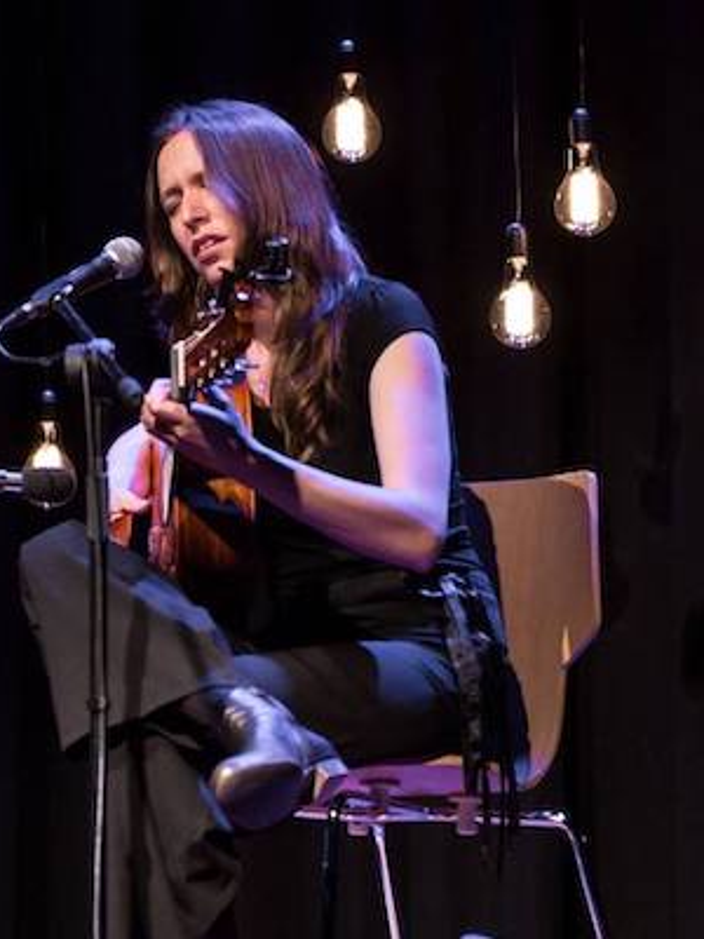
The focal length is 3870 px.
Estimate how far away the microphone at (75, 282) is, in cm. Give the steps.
Edges: (2, 329), (137, 239)
Real size across the line of sight ≈ 23.0 cm
Size in the image = √((137 - 2)² + (329 - 239)²) = 162 px
Distance from the camera = focal length · real size / size in the image = 3870 · 23.0 / 162 = 549.4 cm
